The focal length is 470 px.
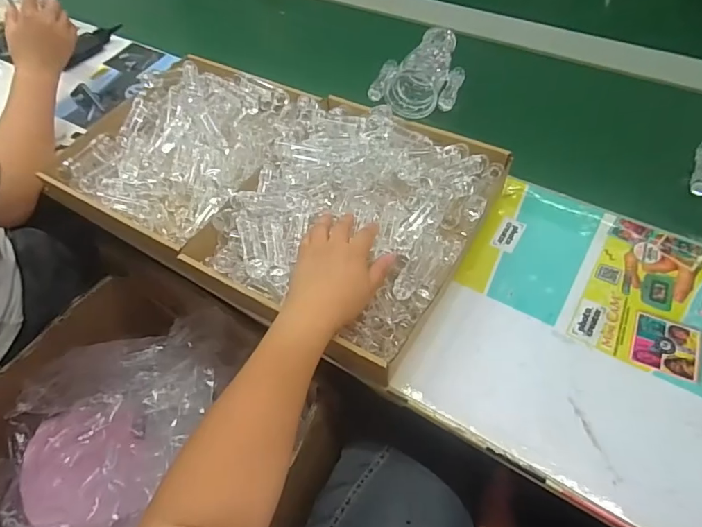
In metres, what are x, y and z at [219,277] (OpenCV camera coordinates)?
(-0.142, 0.015, 0.503)

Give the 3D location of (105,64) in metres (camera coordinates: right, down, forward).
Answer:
(-0.443, -0.359, 0.841)

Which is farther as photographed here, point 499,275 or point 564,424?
point 499,275

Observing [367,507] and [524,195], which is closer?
[367,507]

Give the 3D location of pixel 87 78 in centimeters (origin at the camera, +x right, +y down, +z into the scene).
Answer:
(-47.3, -33.3, 83.6)

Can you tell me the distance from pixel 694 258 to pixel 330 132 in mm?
458

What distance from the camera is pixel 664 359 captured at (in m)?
0.47

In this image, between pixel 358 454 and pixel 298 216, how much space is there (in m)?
0.30

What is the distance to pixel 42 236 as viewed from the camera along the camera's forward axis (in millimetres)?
802

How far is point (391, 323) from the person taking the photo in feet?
1.55

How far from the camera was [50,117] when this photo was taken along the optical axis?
2.322 ft

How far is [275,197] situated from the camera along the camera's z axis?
0.55 metres

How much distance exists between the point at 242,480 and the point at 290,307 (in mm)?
151

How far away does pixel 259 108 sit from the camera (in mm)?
694

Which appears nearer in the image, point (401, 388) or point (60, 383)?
point (401, 388)

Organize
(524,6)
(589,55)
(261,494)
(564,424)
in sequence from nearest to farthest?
1. (261,494)
2. (564,424)
3. (589,55)
4. (524,6)

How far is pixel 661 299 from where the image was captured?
0.51 metres

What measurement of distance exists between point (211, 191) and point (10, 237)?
438 mm

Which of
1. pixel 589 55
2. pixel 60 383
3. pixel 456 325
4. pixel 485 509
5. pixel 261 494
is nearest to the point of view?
pixel 261 494

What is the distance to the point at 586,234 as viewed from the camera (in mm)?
561

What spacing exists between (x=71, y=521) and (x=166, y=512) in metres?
0.41

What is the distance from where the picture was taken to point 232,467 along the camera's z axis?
367 millimetres

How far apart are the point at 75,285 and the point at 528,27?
1.01 metres
